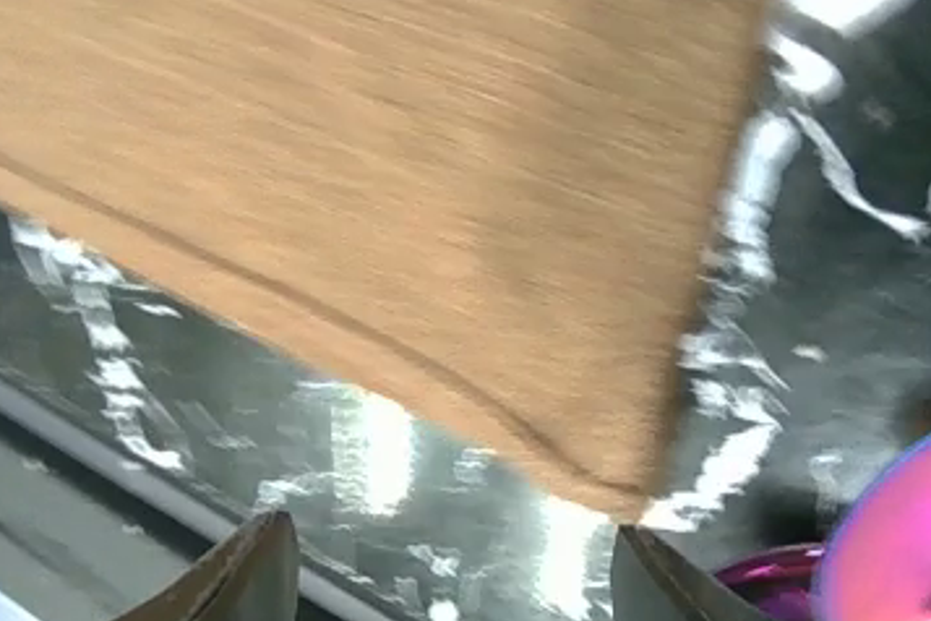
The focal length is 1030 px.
On which side, left or right, of the fingers is the fabric located at [374, 58]?
Left
How far forward must the end effector still travel before its fingertips come level with the fabric located at [374, 58], in centimeters? A rough figure will do.
8 centimetres
